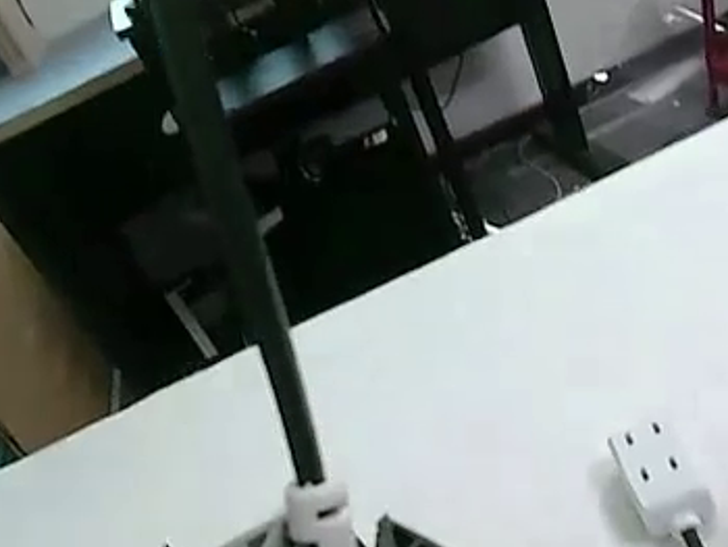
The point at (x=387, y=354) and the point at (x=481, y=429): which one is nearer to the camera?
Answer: the point at (x=481, y=429)
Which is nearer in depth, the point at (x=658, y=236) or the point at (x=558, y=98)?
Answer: the point at (x=658, y=236)
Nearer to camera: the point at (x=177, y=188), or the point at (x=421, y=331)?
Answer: the point at (x=421, y=331)
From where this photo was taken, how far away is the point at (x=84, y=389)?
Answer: 1526 mm
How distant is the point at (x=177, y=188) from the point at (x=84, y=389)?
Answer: 434 mm
